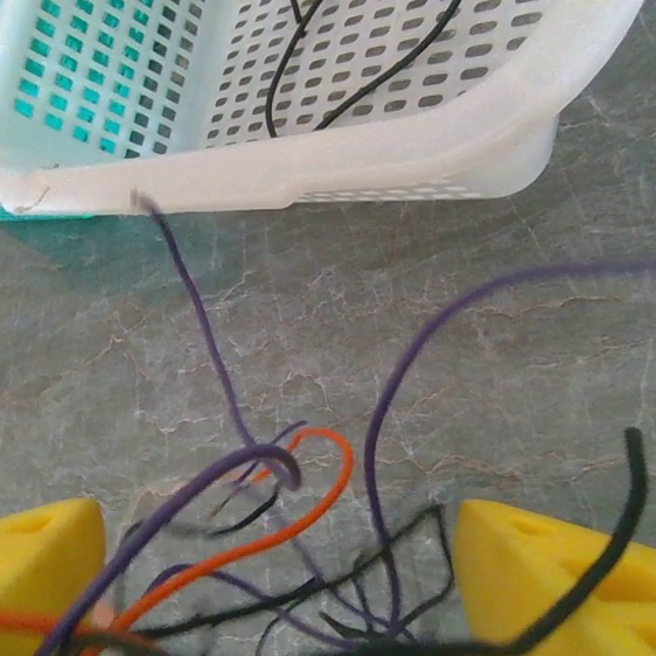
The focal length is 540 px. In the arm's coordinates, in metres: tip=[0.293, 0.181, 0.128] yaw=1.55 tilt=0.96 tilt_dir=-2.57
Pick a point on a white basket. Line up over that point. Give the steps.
White basket: pixel (105, 99)
Where the gripper would land: (486, 505)
Gap right in the picture ≈ -0.150 m
Gap up in the picture ≈ 0.197 m
Picture right, in the arm's axes = (cos(yaw), sin(yaw)) = (cos(1.55), sin(1.55)) = (0.021, 1.000)
Picture up, in the arm's axes = (-sin(yaw), cos(yaw)) = (-1.000, 0.021)
Move = gap right · picture right + gap up · picture up = -0.150 · (0.021, 1.000) + 0.197 · (-1.000, 0.021) = (-0.200, -0.146) m
Goal = tip + move = (0.293, 0.181) + (-0.200, -0.146) = (0.093, 0.035) m
Distance to move = √((-0.200)² + (-0.146)²) = 0.248 m
Lined up to begin with (within 0.02 m)? 0.248 ≥ 0.02, so no
